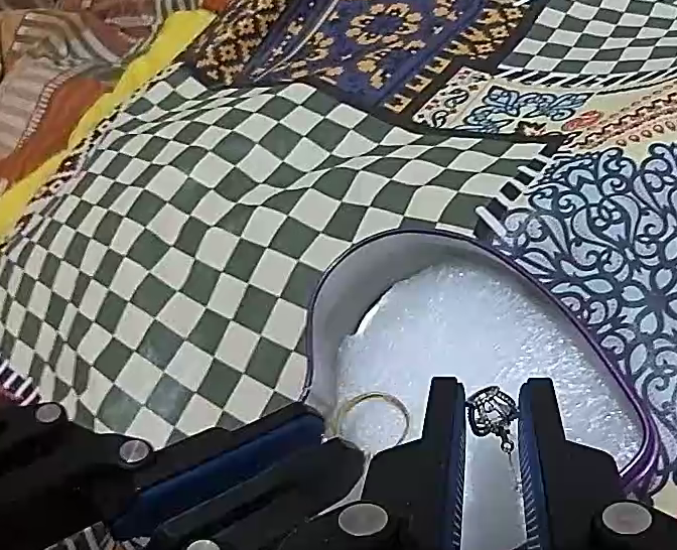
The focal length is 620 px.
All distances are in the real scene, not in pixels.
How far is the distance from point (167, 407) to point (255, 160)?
0.109m

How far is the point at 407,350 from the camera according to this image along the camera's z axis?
170mm

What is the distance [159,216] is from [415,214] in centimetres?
11.0

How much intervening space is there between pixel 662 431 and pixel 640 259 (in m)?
0.052

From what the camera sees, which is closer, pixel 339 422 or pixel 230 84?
pixel 339 422

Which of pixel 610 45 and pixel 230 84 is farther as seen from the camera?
pixel 230 84

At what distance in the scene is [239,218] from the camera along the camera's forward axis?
24.4 centimetres

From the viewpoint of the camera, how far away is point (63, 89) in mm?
691

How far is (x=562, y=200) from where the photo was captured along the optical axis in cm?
18.7

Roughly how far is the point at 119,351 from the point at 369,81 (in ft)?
0.547

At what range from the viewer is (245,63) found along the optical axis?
1.117 feet

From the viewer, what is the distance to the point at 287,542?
0.257 ft

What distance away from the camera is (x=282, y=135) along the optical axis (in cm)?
26.9

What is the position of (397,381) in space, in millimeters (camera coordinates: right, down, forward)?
(15, 29, 167)

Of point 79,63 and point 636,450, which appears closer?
point 636,450

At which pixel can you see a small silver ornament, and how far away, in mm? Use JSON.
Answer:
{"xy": [493, 412], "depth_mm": 147}

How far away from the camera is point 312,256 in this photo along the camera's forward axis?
0.733ft

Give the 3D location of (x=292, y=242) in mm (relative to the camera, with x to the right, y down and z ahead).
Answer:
(-17, -12, 228)
